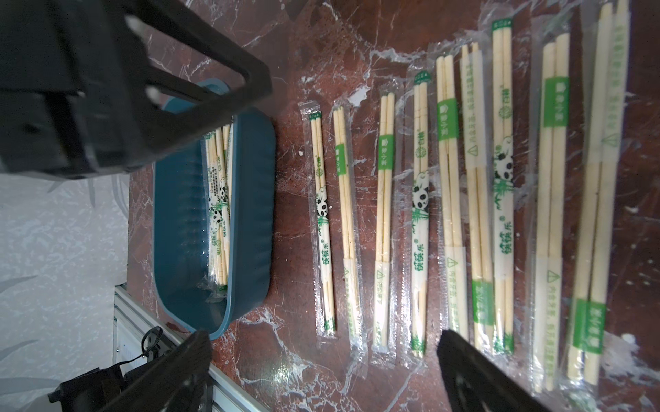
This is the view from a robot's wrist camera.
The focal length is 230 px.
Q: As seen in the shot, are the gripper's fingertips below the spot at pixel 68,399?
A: no
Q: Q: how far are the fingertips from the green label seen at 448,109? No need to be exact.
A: roughly 16 cm
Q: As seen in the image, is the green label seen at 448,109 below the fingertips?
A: no
